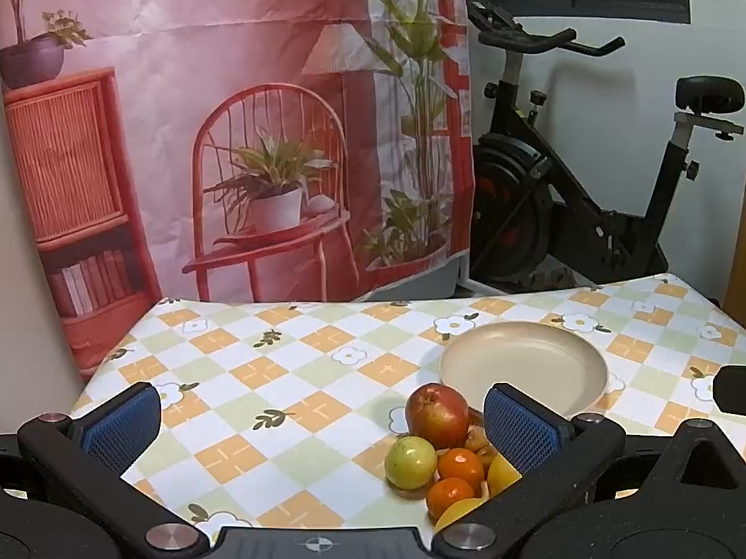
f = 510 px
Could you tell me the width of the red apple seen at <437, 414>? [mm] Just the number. 59
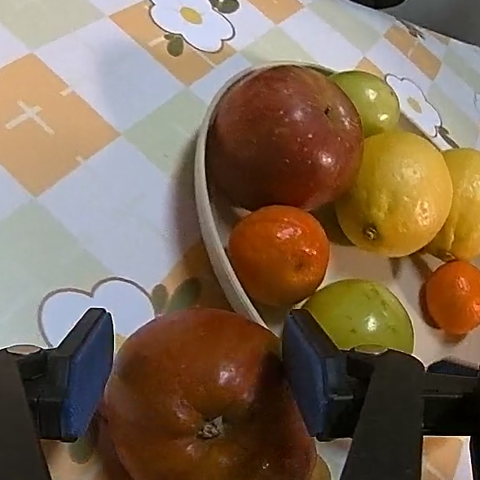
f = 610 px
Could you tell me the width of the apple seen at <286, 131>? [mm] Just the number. 65
